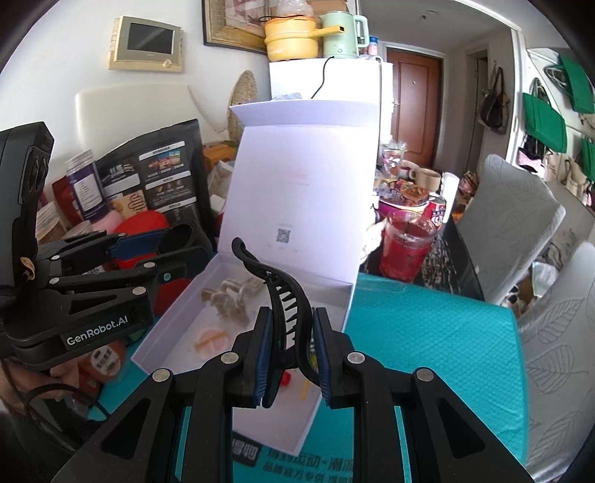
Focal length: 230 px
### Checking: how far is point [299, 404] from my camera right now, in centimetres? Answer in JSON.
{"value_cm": 22.2}

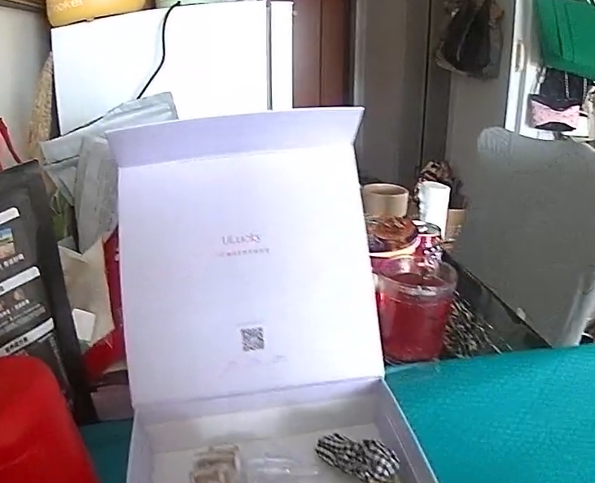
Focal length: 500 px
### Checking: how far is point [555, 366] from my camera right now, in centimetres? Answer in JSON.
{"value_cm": 48.7}

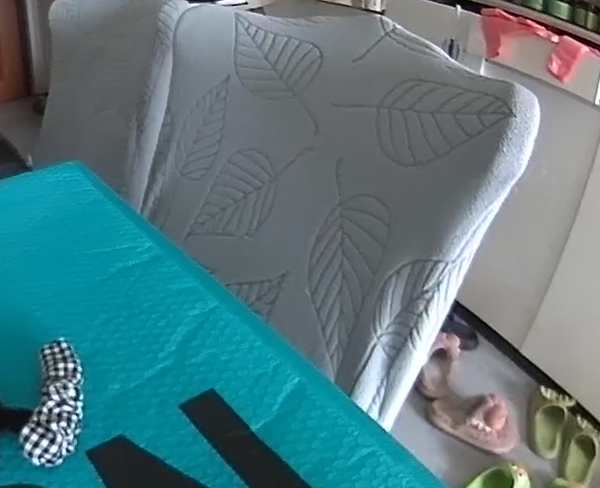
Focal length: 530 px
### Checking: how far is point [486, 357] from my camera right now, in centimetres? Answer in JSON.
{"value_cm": 159.3}

